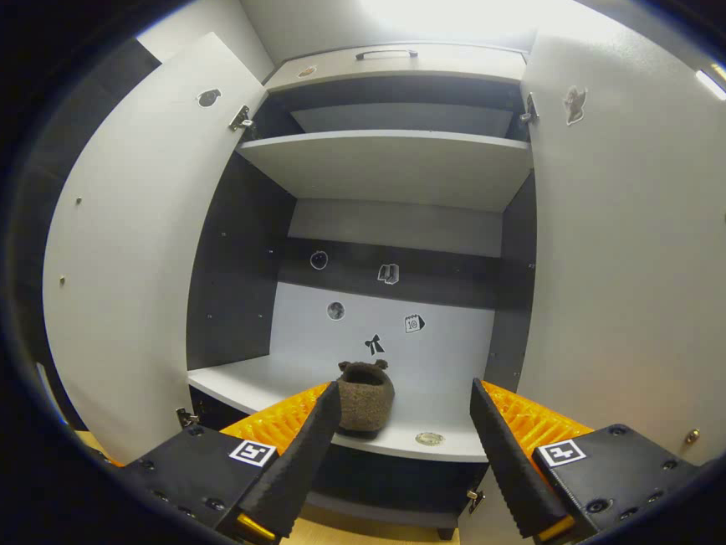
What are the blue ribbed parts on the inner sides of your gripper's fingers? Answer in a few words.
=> The ribbed parts are orange, not blue.
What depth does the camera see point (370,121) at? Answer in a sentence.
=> Point (370,121) is at a depth of 486 mm.
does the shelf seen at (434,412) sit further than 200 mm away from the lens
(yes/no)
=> Yes.
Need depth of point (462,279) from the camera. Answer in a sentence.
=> Point (462,279) sits 510 mm from the camera.
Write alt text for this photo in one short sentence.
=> A robot gripper reaches toward a fuzzy brown slipper with small ears inside an open cabinet.
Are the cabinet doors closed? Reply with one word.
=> No
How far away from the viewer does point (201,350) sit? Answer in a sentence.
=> In camera coordinates, point (201,350) has a depth of 378 mm.
